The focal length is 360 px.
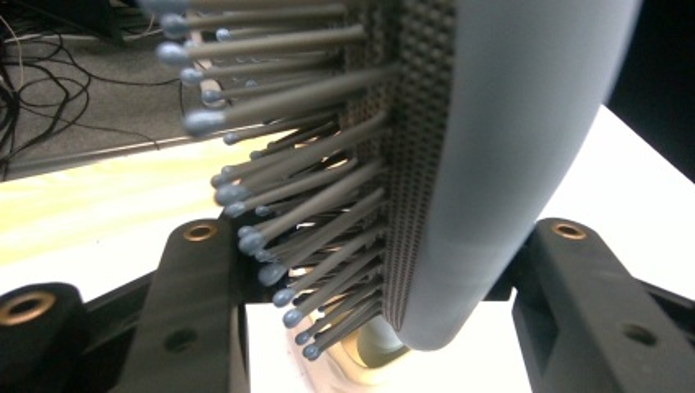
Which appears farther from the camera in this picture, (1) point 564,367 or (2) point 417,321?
(2) point 417,321

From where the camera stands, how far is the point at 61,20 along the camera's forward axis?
134.2 centimetres

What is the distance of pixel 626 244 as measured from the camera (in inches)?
13.83

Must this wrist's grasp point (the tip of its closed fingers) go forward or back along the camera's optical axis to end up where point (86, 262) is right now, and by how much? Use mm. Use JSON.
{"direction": "forward", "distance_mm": 156}

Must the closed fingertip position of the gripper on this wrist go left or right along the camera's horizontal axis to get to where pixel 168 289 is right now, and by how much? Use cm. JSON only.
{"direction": "left", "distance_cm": 3.7}

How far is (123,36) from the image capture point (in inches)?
57.47

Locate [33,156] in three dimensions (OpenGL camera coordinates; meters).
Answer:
(-0.965, 0.125, -1.084)

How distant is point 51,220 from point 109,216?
44mm

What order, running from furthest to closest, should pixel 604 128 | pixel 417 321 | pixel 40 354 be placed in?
pixel 604 128 → pixel 417 321 → pixel 40 354

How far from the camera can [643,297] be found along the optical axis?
0.200 feet

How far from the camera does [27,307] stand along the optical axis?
6.0cm

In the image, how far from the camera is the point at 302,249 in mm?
74

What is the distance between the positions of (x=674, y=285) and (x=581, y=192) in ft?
0.38

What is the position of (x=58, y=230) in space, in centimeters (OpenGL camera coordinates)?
(-24.1, -2.8, -29.4)

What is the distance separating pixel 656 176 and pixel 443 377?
1.208ft

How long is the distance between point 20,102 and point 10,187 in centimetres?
125.1

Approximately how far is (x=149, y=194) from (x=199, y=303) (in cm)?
31.0

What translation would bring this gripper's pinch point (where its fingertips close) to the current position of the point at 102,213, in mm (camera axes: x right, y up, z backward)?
(-219, -19, -200)

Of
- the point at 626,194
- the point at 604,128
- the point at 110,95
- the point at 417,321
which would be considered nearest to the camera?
the point at 417,321

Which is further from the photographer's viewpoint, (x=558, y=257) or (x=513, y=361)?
(x=513, y=361)

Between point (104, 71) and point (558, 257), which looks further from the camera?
point (104, 71)

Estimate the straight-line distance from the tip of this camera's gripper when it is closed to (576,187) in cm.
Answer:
37.2

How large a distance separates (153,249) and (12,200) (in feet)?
0.47

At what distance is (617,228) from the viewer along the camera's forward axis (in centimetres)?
36.1

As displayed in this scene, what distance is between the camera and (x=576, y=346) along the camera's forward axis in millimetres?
58

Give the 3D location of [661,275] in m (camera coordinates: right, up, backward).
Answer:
(0.298, -0.075, -0.335)

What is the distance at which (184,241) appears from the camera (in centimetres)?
7.7
